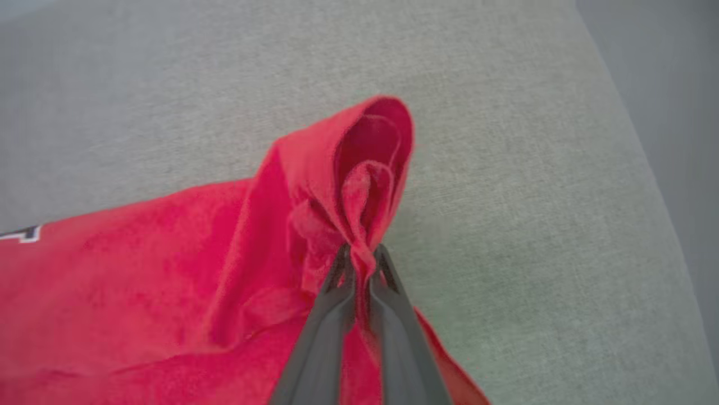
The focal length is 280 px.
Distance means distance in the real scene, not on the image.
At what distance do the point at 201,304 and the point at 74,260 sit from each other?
8.3cm

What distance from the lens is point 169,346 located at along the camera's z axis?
0.459 feet

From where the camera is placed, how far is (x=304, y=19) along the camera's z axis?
20.4cm

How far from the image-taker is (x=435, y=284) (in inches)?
5.94

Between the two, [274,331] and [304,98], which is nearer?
[274,331]

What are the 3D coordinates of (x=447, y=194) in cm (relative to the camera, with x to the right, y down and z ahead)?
(5.1, -0.5, 16.3)

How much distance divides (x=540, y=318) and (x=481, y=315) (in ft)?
0.111

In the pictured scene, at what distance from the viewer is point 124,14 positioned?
219 mm

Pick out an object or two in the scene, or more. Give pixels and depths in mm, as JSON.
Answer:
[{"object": "garment", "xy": [168, 270], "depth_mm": 150}]

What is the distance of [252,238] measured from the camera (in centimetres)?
14.6

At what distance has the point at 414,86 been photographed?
0.182 m

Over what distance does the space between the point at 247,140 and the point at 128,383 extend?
14.6cm

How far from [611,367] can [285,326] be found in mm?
172

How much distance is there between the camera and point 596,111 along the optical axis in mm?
173

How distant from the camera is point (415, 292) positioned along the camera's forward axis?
0.150 metres

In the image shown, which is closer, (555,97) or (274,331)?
(274,331)

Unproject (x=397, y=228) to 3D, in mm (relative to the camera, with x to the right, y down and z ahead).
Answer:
(22, 15, 159)
